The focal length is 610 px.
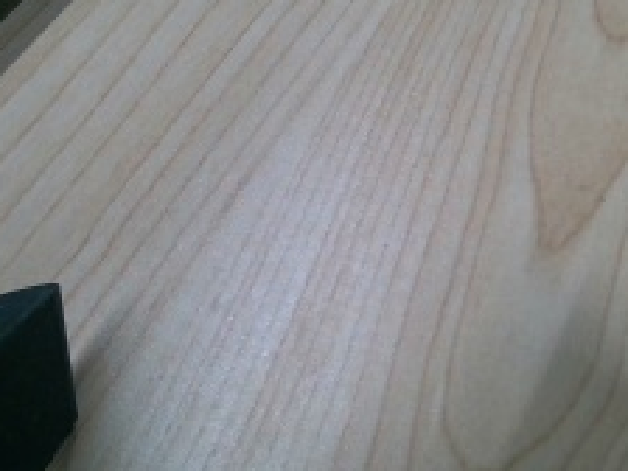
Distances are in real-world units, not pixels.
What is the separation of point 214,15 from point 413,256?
4.07 inches

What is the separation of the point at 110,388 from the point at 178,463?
24 millimetres

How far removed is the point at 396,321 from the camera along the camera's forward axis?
0.151 metres

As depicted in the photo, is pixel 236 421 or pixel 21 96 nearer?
pixel 236 421

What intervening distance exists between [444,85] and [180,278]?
0.325ft

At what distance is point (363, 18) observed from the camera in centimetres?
20.1

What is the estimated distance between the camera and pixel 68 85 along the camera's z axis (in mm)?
182

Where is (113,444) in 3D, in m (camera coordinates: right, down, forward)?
(-0.045, 0.047, 0.134)

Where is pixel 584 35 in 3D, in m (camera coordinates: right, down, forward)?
(0.087, -0.064, 0.201)

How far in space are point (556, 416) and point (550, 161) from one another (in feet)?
0.241

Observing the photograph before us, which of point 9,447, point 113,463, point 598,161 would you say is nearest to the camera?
point 9,447

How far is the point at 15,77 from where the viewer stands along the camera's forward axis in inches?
7.20

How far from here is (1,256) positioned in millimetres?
155

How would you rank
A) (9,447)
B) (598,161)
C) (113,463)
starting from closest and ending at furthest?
1. (9,447)
2. (113,463)
3. (598,161)

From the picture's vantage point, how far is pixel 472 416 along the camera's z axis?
0.460ft

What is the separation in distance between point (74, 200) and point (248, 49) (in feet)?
0.235

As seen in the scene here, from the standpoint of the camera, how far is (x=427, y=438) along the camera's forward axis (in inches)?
5.40

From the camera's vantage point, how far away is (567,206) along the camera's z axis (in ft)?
0.555

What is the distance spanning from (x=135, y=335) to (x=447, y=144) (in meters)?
0.101

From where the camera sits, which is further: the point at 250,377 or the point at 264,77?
the point at 264,77

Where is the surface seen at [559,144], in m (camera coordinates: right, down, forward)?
(0.071, -0.026, 0.179)

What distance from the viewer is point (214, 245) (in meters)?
0.159
